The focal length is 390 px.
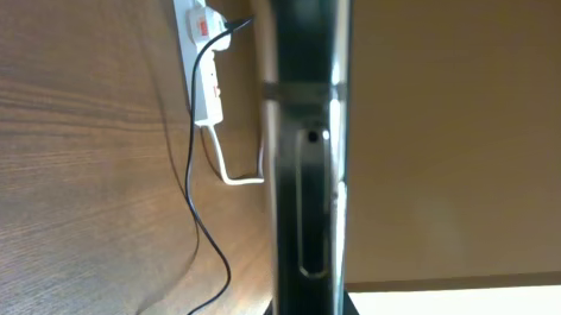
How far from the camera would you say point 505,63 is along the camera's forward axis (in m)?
0.82

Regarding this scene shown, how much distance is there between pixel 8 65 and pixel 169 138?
0.21m

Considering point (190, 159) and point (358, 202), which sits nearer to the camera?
point (190, 159)

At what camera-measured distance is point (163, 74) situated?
0.49 meters

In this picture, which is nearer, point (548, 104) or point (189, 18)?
point (189, 18)

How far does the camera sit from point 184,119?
530mm

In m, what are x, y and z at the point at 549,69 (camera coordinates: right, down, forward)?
(0.597, -0.196, 0.803)

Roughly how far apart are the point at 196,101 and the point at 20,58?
26.2 cm

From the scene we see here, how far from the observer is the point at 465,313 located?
2.11m

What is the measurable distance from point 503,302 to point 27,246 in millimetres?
2533

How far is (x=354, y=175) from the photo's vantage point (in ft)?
2.95

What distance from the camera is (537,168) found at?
0.81 metres

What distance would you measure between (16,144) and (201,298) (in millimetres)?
299

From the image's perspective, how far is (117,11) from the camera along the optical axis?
42.2cm

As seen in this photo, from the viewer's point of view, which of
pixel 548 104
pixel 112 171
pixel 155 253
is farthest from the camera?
pixel 548 104

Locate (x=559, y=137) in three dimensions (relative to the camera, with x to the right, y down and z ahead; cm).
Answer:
(62.3, -4.6, 80.3)

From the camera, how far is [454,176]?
2.788ft

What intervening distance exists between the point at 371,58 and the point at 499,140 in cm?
34.6

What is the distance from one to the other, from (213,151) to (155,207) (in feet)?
0.62

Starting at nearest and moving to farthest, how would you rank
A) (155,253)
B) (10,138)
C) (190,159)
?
(10,138)
(155,253)
(190,159)

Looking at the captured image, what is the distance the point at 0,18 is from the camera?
289 millimetres

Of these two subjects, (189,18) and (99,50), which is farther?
(189,18)

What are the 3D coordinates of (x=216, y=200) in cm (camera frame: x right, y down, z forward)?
(-9.5, 6.5, 59.5)
